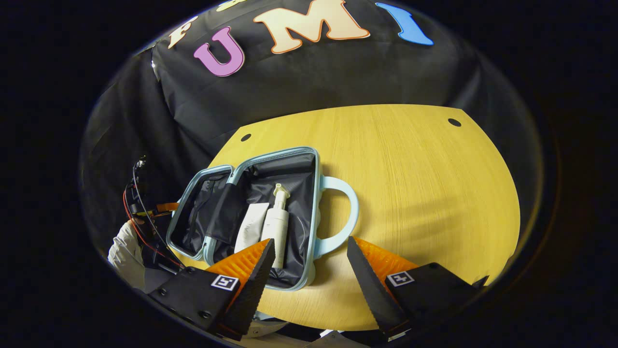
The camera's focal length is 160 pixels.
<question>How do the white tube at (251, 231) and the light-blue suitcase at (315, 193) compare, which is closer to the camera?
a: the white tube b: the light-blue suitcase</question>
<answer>b</answer>
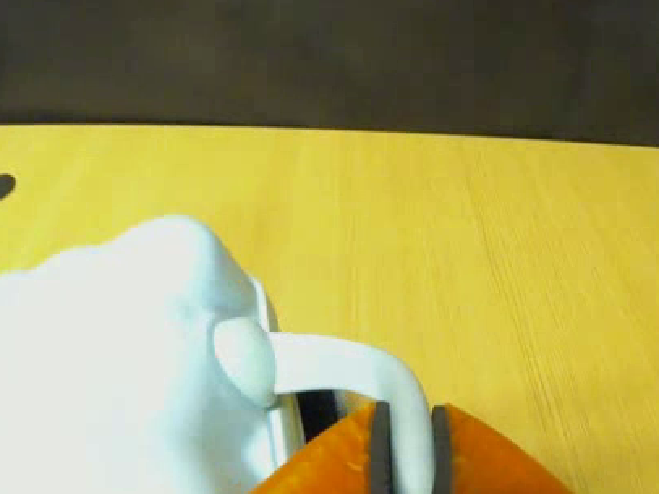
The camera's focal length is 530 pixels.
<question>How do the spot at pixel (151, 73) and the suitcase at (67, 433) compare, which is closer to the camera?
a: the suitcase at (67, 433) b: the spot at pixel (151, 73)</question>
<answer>a</answer>
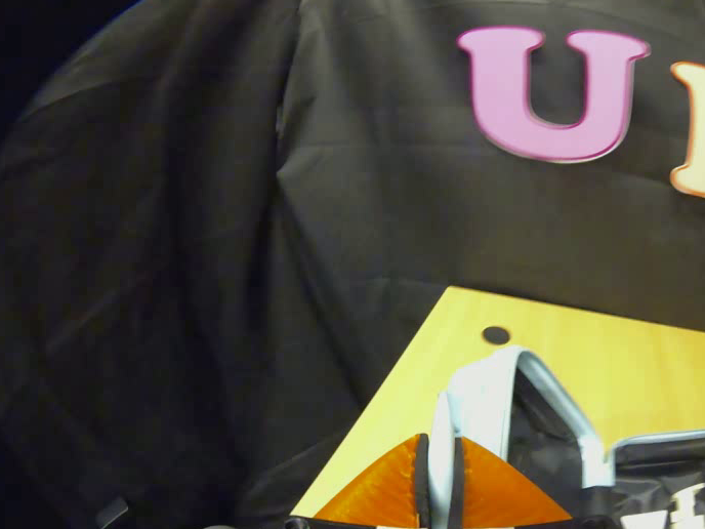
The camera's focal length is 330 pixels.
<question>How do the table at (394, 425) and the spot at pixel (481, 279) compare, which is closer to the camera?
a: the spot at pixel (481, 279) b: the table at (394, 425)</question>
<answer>b</answer>
